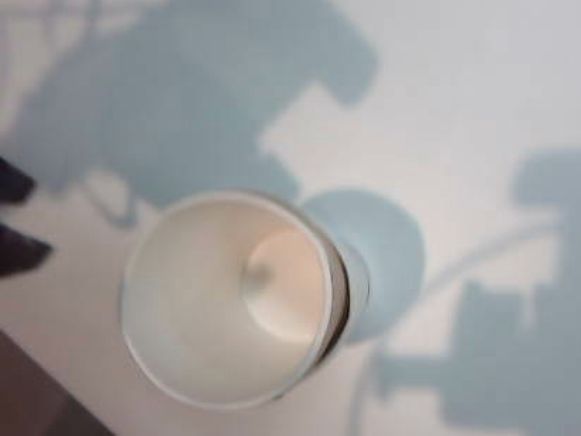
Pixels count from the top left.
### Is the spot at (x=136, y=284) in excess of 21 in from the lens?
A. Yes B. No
B

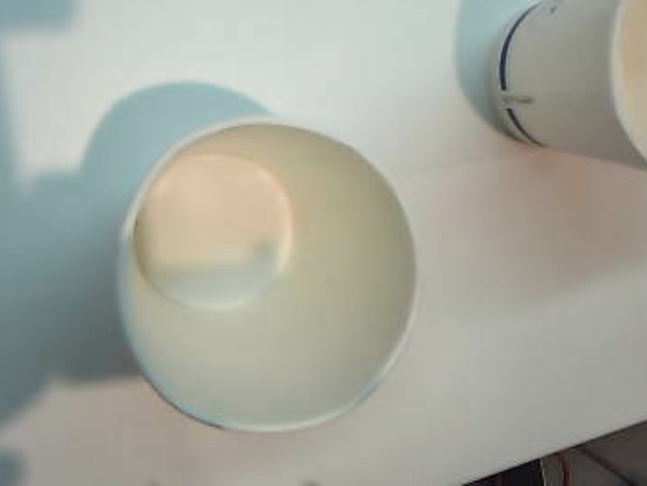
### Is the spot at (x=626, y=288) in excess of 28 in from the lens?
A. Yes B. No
B

